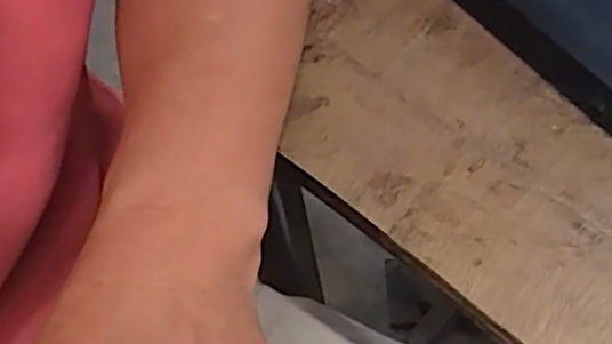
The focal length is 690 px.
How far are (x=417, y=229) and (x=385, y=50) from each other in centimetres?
8.5

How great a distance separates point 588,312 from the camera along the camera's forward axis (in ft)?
0.741

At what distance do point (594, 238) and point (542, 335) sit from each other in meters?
0.044

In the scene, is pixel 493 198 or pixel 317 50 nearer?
pixel 493 198

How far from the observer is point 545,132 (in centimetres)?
26.6

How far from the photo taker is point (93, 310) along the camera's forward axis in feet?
0.655

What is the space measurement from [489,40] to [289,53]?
3.48 inches

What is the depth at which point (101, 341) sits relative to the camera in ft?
0.635

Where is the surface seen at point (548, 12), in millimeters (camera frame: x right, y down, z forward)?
(99, -65, 266)

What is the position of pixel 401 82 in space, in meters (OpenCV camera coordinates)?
(0.040, -0.037, 0.284)

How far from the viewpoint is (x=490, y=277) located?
238mm

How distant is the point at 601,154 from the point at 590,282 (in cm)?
5.5

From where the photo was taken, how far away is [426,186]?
26.1 cm

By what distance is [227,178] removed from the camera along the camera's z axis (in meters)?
0.233

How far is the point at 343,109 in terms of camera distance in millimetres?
281

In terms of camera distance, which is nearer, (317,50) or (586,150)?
(586,150)

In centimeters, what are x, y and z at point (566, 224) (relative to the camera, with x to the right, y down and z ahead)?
(9.7, 2.0, 24.4)

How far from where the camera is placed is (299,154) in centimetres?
27.1

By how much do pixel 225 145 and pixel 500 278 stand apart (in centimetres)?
10.6

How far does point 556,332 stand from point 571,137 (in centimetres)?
8.2
